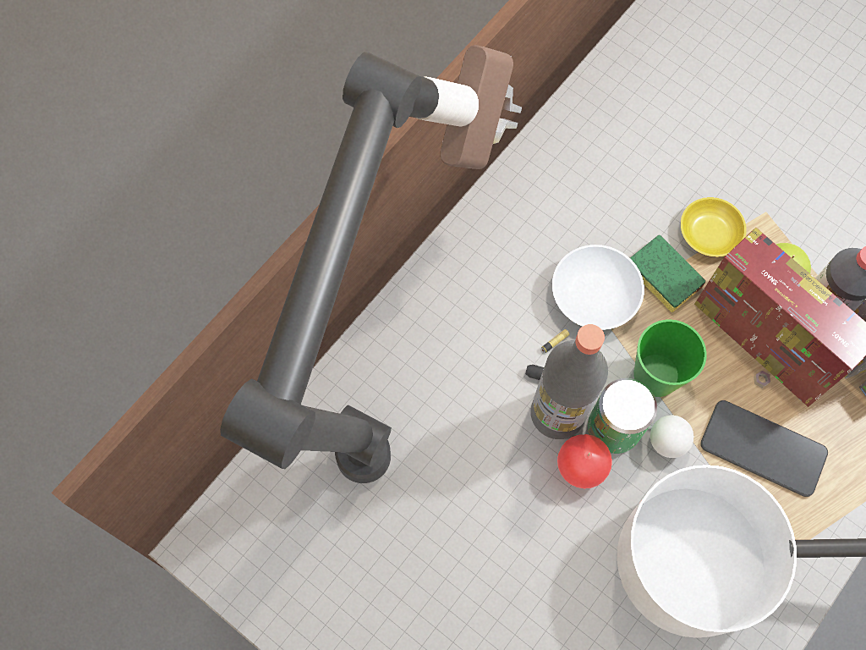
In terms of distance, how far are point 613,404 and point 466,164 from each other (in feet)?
1.208

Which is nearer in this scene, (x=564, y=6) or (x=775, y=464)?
(x=775, y=464)

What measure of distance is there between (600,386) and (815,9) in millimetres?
826

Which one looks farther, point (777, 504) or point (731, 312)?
point (731, 312)

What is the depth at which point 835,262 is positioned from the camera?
1.427 m

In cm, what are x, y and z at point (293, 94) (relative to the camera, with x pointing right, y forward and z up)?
(-33.2, 257.5, 55.0)

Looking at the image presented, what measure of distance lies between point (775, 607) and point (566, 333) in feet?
1.485

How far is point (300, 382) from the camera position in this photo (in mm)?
927

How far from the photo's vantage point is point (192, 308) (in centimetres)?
237.7

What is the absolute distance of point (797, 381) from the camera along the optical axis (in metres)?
1.455

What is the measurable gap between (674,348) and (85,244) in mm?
1482

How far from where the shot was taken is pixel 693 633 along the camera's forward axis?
1.320 metres

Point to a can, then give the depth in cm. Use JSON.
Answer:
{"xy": [622, 414], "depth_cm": 136.3}

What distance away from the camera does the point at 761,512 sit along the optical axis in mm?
1371

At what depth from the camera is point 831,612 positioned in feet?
7.095

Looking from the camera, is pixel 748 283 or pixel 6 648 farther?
pixel 6 648

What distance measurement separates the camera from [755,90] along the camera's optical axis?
1.664 meters

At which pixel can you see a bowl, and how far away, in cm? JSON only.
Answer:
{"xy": [598, 287], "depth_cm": 153.9}

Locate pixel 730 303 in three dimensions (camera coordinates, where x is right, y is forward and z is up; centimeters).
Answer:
(40.1, 145.3, 2.9)
